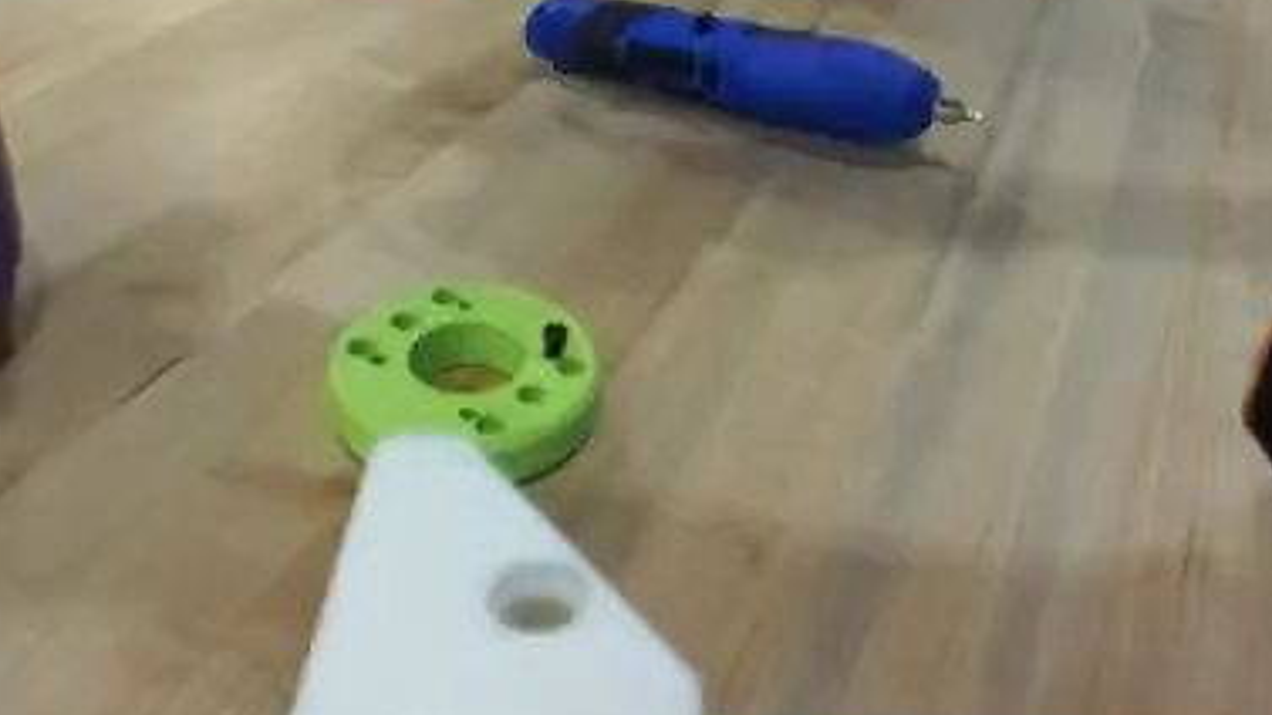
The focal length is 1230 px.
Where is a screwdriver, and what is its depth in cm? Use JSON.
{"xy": [733, 59], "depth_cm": 58.0}
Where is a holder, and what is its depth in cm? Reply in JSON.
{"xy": [386, 386], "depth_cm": 39.2}
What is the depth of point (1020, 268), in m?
0.518
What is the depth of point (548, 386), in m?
0.399
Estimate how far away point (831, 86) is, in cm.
57.0
